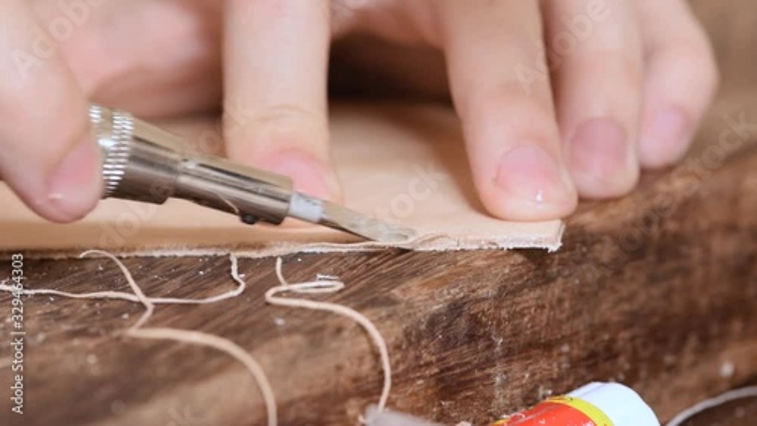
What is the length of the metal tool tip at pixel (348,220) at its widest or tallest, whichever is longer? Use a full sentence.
The length of the metal tool tip at pixel (348,220) is about 20 millimetres.
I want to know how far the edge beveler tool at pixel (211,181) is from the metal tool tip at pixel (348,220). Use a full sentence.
The distance from the edge beveler tool at pixel (211,181) to the metal tool tip at pixel (348,220) is 25 millimetres.
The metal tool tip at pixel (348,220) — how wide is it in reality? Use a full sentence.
Width-wise, the metal tool tip at pixel (348,220) comes in at 3 millimetres.
